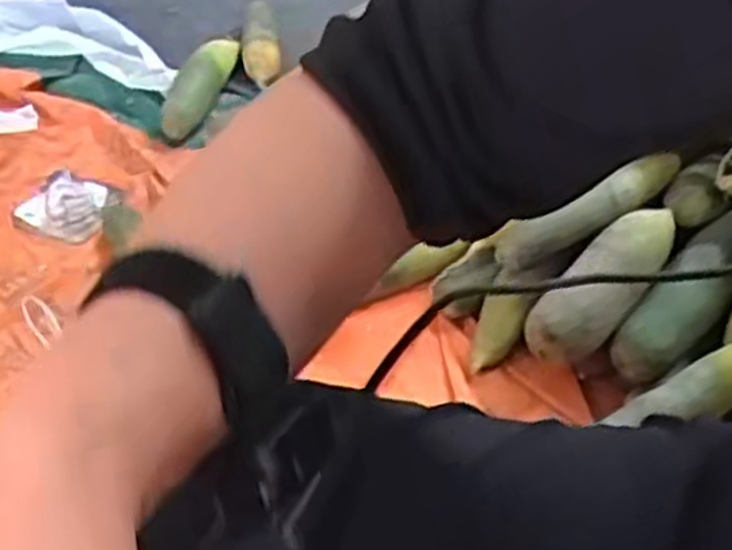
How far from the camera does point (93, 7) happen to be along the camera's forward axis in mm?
1338

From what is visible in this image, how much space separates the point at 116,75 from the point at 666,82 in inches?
44.72

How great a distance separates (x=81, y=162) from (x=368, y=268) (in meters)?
0.951

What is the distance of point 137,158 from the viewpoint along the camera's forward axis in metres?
1.165

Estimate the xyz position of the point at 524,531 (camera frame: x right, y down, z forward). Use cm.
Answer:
(6.4, 10.4, 36.9)

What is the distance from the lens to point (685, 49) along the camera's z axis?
11.01 inches

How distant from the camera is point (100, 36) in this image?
1.320 m

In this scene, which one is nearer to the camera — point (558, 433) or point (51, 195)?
point (558, 433)

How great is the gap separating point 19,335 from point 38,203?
22.8 centimetres

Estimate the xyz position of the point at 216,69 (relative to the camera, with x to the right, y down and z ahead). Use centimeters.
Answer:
(-20.3, -27.6, 123.9)

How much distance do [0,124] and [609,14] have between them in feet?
3.484

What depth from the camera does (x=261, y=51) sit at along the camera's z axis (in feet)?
4.098

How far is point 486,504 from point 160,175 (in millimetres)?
874

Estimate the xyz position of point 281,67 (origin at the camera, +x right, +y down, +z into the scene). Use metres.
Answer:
(-0.118, -0.281, 1.267)

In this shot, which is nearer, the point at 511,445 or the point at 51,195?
the point at 511,445

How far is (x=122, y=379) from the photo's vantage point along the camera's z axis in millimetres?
212

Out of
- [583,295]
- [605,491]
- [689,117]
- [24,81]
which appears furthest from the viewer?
[24,81]

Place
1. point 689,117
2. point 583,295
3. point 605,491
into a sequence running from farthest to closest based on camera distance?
point 583,295, point 605,491, point 689,117

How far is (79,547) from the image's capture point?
0.183 metres

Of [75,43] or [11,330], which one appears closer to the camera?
[11,330]

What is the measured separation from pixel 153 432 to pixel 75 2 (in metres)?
1.277

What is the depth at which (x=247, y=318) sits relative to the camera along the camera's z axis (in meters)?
0.243

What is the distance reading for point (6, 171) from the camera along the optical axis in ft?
3.765
